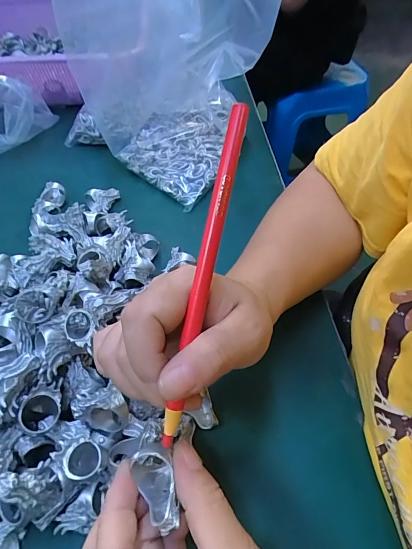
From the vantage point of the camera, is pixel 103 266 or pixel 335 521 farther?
pixel 103 266

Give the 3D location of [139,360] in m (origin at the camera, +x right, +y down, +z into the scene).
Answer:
(-0.030, 0.039, 0.164)

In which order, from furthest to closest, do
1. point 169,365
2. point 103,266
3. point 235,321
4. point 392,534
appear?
point 103,266 → point 392,534 → point 235,321 → point 169,365

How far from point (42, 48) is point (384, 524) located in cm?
70.8

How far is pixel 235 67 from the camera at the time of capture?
0.34 m

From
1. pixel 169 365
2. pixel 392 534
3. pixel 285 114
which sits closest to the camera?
pixel 169 365

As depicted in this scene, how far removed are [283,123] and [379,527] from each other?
0.94m

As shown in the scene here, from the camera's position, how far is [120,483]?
0.18 m

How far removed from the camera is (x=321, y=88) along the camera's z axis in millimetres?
935

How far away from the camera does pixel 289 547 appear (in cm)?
22.7

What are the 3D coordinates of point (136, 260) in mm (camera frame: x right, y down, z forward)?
(-62, -12, 318)

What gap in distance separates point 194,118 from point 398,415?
373 millimetres

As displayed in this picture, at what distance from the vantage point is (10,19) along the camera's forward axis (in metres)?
0.56

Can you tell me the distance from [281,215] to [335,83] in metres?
0.82

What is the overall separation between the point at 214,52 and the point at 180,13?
0.06 metres

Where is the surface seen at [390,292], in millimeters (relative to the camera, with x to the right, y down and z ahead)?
(115, 11, 223)

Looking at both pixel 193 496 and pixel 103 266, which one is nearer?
pixel 193 496

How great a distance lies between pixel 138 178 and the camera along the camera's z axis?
427 millimetres

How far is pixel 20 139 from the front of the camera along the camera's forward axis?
45.1cm

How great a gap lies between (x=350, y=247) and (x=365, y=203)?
0.05 m

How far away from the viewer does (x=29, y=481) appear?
8.17 inches

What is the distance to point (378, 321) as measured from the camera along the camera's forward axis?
0.752ft

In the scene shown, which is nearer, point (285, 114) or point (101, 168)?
point (101, 168)
